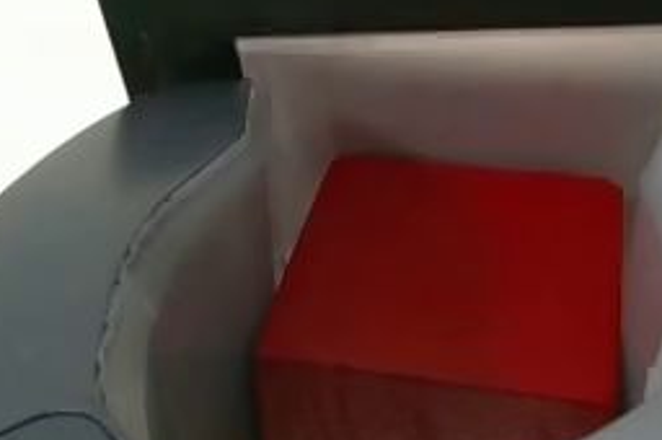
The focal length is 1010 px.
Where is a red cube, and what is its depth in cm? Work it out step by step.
Location: (440, 337)
Opposite edges: (265, 326), (619, 326)
Apparent size = 619 - 265 = 354 px
True size ≈ 3.9 cm
Depth = focal length * true size / apparent size = 1010 * 3.9 / 354 = 11.1 cm
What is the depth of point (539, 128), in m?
0.135
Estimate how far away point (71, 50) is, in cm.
14.4
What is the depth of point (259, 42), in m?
0.136
